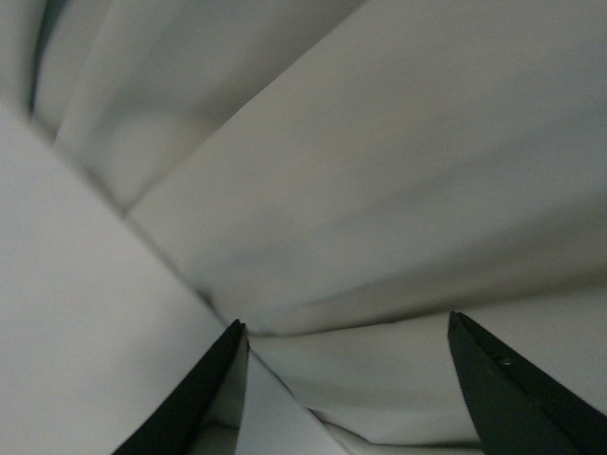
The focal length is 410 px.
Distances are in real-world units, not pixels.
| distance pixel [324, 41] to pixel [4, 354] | 0.258 m |
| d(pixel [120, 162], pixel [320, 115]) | 0.185 m |
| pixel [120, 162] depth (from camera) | 0.282 m |
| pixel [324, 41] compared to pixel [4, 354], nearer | pixel [324, 41] |
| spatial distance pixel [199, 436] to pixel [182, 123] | 0.195 m |
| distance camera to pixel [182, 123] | 0.228 m |
